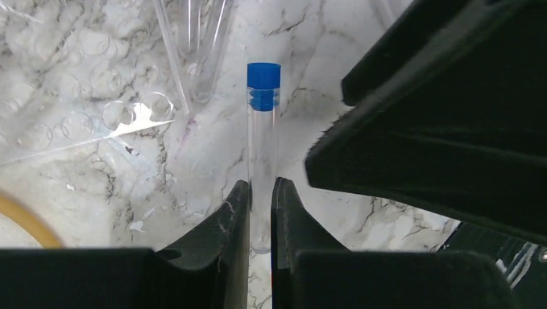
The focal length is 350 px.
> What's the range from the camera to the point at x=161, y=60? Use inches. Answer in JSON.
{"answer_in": 8.0}
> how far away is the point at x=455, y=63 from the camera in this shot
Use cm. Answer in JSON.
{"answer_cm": 8.0}
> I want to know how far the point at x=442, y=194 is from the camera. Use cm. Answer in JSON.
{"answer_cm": 10.2}
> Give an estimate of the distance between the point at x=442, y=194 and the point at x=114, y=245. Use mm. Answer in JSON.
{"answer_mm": 187}
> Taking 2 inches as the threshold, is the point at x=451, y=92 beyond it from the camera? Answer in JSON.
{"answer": true}
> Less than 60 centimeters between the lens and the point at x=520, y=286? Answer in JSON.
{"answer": true}
